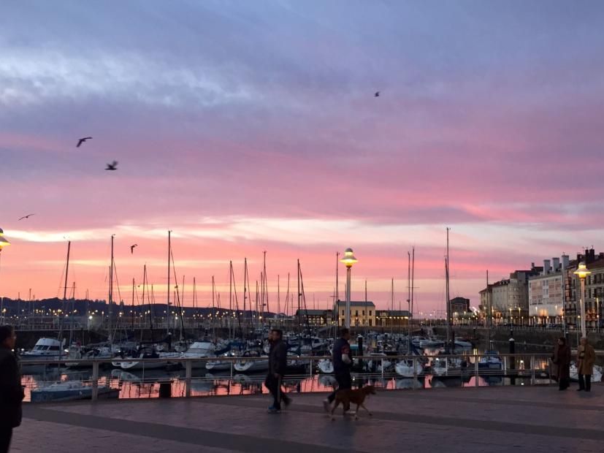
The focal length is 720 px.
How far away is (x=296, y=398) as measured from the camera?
20.3 meters

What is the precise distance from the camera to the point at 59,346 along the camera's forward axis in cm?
7965

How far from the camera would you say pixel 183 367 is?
67.4 m

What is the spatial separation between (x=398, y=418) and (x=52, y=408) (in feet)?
27.4

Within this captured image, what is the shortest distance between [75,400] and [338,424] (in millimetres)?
7769

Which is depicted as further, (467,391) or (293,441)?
(467,391)

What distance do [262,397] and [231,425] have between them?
5820 millimetres

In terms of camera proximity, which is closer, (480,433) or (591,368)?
(480,433)

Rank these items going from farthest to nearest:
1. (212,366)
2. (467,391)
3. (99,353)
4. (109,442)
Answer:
(99,353) > (212,366) > (467,391) > (109,442)

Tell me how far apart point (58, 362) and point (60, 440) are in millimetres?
5450

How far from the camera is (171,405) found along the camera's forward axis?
18518 mm

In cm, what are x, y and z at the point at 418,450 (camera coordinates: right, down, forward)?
(197, 378, 1216)

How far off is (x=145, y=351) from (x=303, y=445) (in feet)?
219

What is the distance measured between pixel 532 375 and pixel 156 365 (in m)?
52.2

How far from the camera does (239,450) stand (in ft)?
39.6

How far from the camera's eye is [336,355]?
55.9 ft

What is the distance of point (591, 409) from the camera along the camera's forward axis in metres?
18.2

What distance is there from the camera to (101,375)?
232ft

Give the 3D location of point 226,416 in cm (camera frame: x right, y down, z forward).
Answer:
(-173, 432, 1640)

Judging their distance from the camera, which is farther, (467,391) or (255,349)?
(255,349)

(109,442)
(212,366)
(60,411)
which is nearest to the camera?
(109,442)

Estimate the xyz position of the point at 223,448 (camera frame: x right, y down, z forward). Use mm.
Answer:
(-1342, 3772, 12257)

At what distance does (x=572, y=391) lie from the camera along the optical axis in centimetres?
2298
